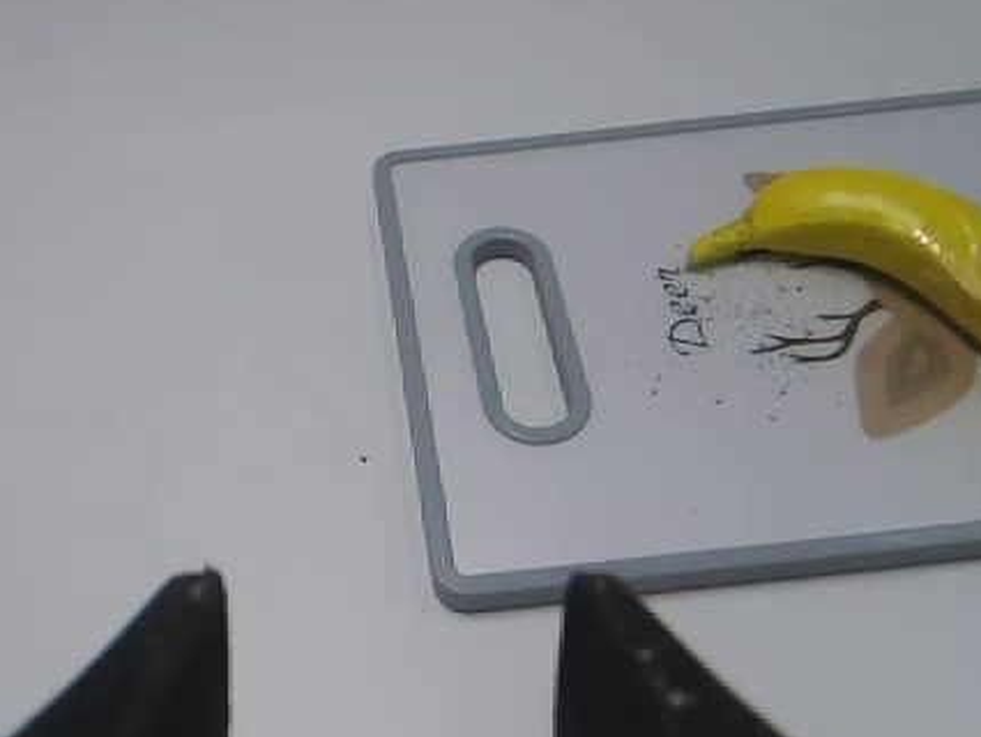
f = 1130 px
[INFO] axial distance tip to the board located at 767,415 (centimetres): 27.7
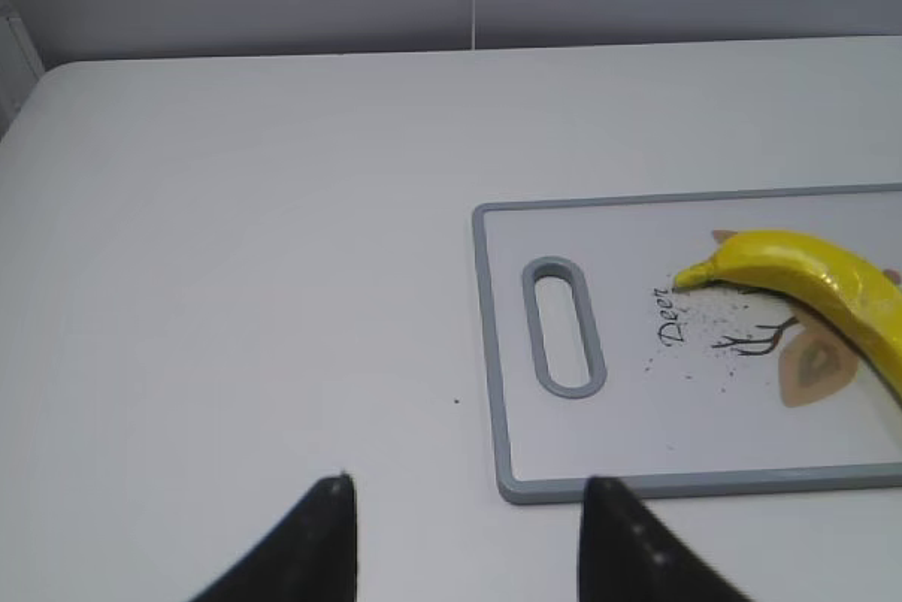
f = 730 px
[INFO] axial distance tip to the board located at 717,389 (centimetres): 27.4
